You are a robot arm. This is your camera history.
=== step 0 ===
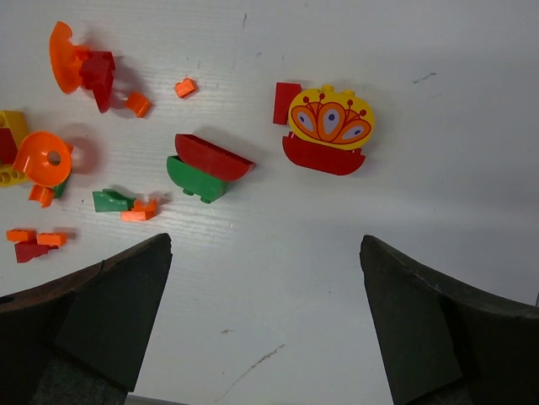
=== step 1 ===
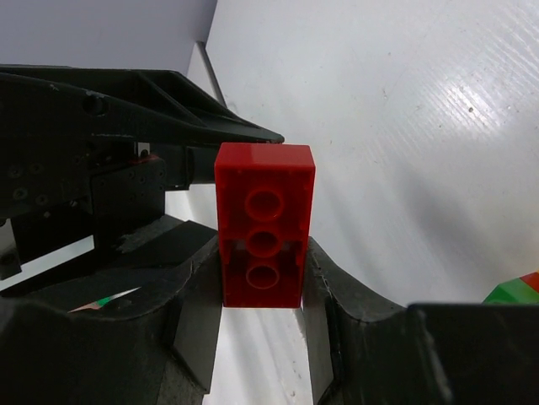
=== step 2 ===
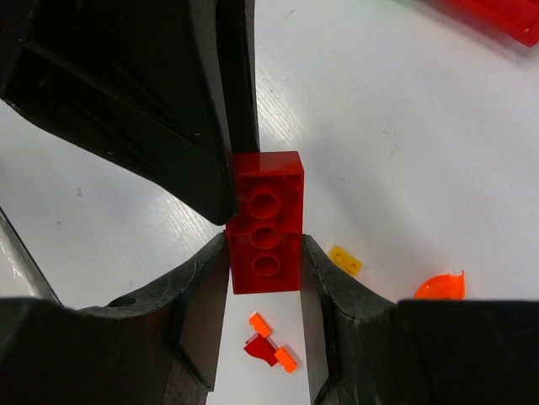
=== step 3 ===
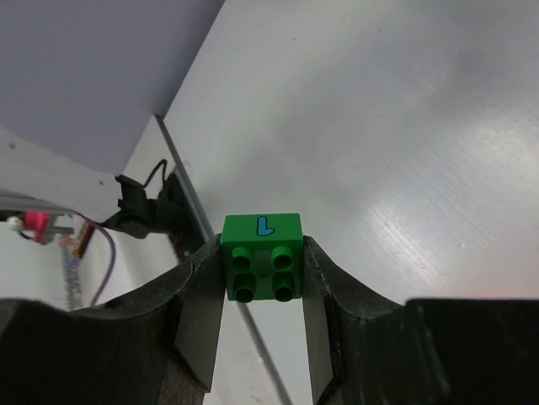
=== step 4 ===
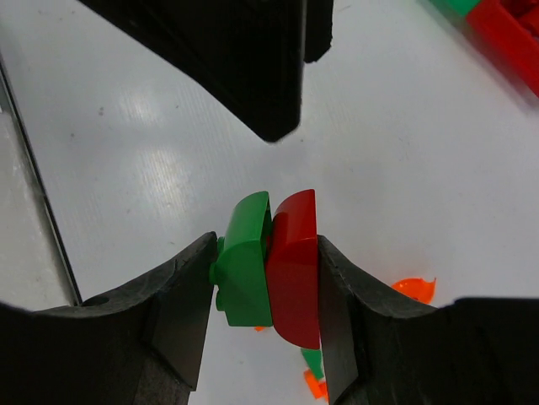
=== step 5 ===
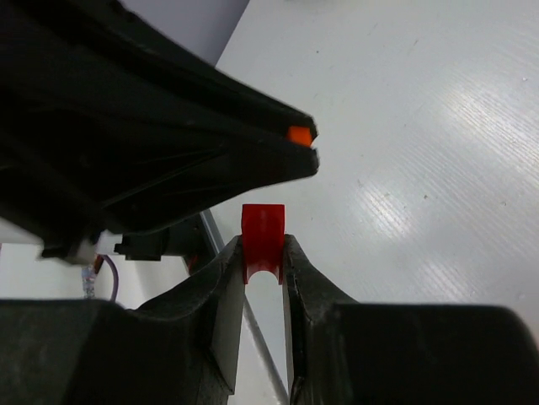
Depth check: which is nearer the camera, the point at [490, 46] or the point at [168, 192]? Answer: the point at [168, 192]
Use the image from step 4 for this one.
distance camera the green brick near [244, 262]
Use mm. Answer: approximately 120 millimetres
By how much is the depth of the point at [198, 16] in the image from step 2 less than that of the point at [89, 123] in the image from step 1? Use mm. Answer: 49 millimetres
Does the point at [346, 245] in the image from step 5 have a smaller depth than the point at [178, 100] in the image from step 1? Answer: no
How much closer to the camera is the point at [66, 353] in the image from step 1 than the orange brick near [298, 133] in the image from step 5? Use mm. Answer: 84 millimetres
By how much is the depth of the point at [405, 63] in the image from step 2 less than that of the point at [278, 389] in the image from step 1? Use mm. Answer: 138 millimetres
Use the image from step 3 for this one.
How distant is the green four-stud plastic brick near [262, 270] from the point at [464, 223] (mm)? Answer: approximately 242 millimetres
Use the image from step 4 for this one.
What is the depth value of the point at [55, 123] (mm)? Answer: approximately 361 millimetres
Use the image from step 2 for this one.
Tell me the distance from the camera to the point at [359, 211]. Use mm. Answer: approximately 336 millimetres
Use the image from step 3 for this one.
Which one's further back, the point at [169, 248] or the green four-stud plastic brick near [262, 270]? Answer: the point at [169, 248]
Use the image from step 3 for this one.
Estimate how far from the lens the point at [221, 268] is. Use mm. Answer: approximately 129 millimetres
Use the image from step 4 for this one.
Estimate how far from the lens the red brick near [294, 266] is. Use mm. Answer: approximately 118 millimetres
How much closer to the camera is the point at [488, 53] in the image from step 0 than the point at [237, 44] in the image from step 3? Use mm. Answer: 336 millimetres
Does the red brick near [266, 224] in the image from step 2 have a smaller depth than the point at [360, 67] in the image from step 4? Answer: yes
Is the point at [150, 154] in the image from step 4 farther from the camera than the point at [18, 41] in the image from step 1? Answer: no
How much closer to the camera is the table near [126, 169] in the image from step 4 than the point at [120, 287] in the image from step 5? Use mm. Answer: 510 millimetres
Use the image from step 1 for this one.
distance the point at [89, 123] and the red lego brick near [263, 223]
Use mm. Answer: approximately 81 millimetres
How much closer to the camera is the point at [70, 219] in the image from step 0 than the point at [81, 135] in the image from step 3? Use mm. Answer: 428 millimetres
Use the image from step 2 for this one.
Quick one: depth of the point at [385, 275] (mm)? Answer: approximately 331 millimetres
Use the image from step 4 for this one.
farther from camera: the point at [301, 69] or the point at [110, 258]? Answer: the point at [110, 258]
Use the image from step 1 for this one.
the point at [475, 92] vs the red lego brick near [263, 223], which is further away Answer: the point at [475, 92]
